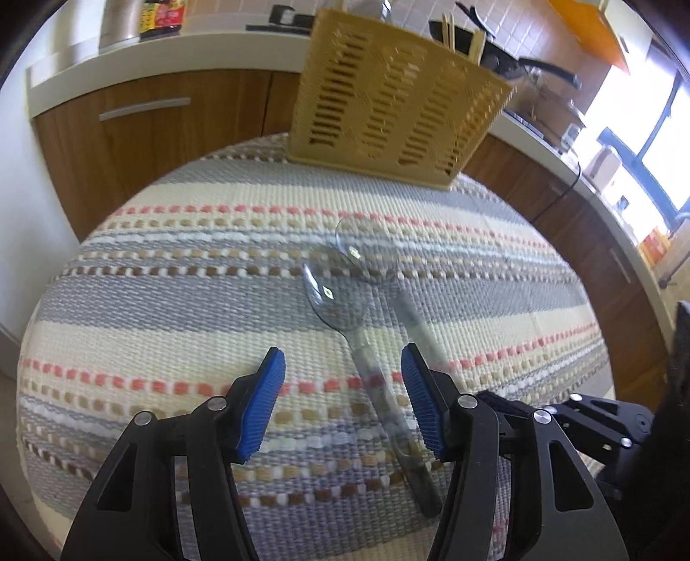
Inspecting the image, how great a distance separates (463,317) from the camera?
0.177 m

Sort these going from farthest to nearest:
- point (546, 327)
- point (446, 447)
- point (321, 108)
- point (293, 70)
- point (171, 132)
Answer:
point (171, 132), point (293, 70), point (546, 327), point (321, 108), point (446, 447)

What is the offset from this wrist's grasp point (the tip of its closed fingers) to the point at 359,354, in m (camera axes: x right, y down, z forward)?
(0.008, 0.002, 0.011)

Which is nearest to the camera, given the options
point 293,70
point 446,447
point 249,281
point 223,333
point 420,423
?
point 446,447

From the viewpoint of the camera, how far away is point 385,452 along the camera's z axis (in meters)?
0.115

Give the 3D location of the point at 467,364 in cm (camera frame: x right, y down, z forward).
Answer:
(8.1, 5.1, 15.6)

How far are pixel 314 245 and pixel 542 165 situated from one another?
2.080 ft

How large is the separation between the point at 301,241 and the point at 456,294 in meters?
0.118

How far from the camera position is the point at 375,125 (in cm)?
19.3

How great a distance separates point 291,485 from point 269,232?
15.0 cm

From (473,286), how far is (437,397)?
0.141 metres

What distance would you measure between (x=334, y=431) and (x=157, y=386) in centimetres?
9.1

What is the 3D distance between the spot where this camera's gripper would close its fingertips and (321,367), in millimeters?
14

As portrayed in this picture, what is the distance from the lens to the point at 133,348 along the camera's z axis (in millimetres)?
105

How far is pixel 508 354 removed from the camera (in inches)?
6.69

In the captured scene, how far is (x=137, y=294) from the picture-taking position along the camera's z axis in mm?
120

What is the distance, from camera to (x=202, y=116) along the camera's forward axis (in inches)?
10.21

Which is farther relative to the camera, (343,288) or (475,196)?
(475,196)

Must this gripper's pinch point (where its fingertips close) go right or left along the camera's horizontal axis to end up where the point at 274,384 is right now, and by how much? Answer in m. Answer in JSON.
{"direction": "left", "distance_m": 0.029}

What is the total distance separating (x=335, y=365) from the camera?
134 mm

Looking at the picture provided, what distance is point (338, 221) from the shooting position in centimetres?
19.2

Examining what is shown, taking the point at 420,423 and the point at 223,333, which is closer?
the point at 420,423

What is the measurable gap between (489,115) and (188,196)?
271mm

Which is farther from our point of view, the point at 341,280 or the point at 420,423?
the point at 341,280

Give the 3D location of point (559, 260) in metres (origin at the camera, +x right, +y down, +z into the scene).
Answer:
(0.301, -0.035, 0.281)

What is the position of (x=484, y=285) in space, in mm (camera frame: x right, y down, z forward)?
(117, -1, 201)

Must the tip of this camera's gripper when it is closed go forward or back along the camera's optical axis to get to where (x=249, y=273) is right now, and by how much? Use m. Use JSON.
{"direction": "forward", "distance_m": 0.019}
